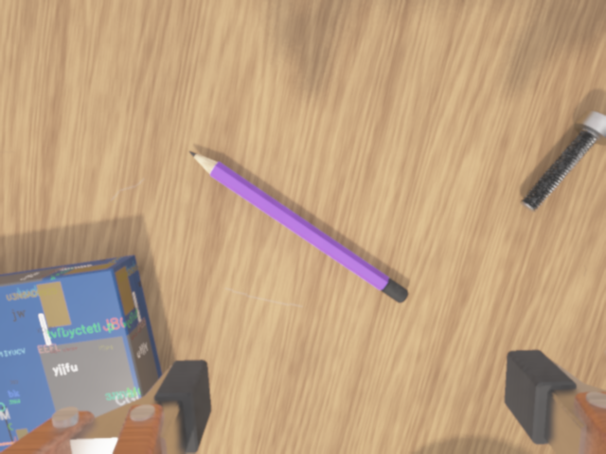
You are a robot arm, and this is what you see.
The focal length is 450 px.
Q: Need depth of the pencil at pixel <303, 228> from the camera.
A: Estimated at 0.202 m.
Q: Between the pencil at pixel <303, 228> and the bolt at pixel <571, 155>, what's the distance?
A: approx 0.116 m
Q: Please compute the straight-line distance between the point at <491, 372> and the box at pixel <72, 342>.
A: Best guess: 0.193 m.
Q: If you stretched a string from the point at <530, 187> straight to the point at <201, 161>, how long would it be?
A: ~0.147 m
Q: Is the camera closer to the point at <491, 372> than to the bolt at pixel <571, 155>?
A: nope
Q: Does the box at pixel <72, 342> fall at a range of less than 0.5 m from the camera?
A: yep
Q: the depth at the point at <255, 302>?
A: 0.216 m or so.
